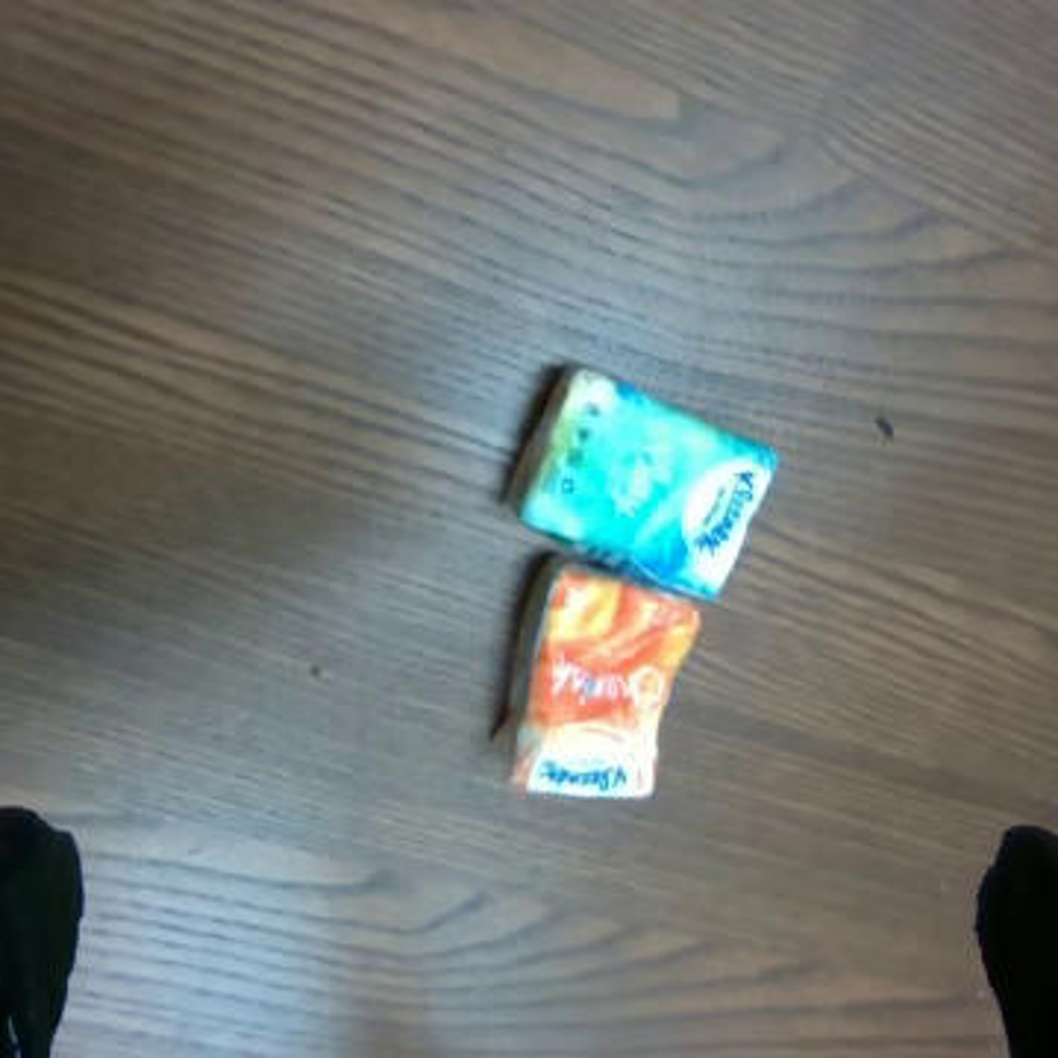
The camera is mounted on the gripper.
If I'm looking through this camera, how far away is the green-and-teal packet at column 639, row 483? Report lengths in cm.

About 30.1 centimeters.

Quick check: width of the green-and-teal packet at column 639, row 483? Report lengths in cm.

About 5.3 centimeters.

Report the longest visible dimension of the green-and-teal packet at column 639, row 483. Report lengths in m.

About 0.075 meters.

